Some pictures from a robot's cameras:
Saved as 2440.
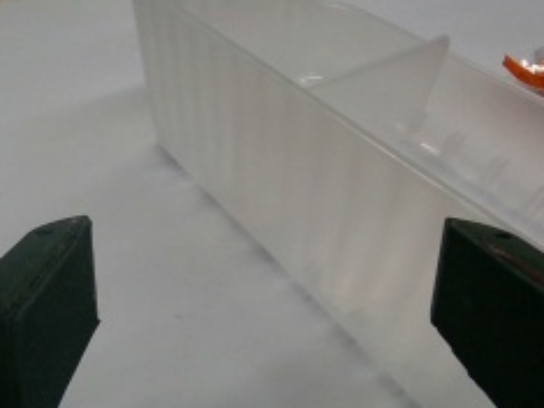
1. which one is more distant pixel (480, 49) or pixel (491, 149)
Pixel (480, 49) is the farther one.
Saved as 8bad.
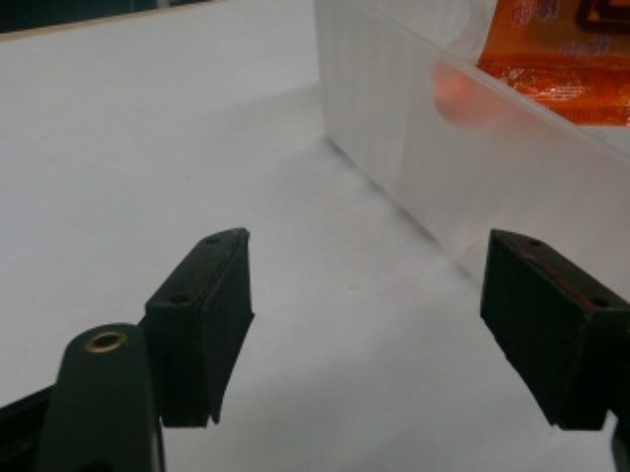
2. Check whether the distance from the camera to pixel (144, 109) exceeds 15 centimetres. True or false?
true
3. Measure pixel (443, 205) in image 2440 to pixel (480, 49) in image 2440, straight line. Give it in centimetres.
Looks like 32.3 centimetres.
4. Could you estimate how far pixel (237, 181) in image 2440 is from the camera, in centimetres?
Roughly 21.8 centimetres from the viewpoint.
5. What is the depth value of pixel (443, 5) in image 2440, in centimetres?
The camera is 45.8 centimetres from pixel (443, 5) in image 2440.
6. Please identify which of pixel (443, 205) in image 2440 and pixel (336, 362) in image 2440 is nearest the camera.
Pixel (443, 205) in image 2440 is closer to the camera.
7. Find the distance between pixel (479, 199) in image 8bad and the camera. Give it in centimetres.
Looks like 16.8 centimetres.
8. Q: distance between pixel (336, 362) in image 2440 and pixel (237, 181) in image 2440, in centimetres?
approx 8.4 centimetres
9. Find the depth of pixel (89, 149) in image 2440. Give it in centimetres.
Maybe 27.0 centimetres.
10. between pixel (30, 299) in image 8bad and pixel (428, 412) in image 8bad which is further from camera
Pixel (30, 299) in image 8bad sits farther back.
